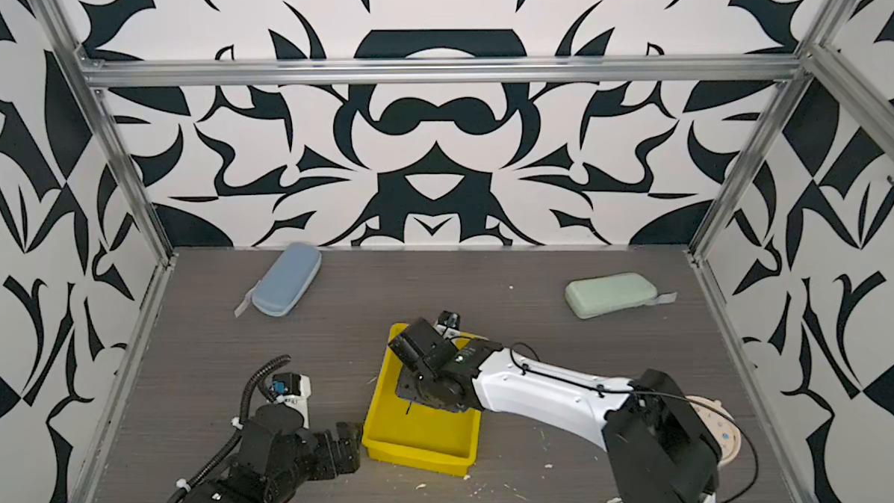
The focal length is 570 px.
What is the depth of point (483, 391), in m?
0.658
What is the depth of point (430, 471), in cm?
90.1
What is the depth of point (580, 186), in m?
1.171
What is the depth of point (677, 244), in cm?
128.0
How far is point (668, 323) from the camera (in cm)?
112.6
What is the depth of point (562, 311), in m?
1.143
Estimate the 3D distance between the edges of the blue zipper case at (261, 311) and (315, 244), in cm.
18.7
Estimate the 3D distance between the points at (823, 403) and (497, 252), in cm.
65.7
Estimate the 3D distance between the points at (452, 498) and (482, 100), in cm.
68.9
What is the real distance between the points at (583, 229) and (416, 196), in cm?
38.4
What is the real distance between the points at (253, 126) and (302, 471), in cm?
65.7
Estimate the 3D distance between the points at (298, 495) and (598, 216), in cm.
85.3
